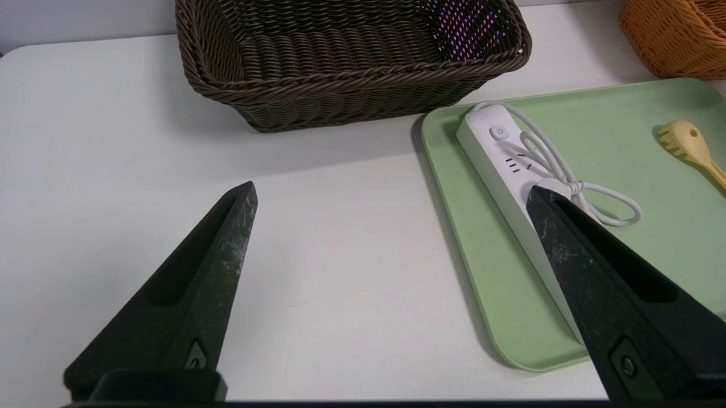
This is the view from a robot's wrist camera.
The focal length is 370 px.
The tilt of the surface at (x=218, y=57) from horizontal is 77°.
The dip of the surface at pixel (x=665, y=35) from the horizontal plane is 72°.
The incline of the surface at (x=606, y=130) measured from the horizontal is 0°.
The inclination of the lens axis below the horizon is 63°.
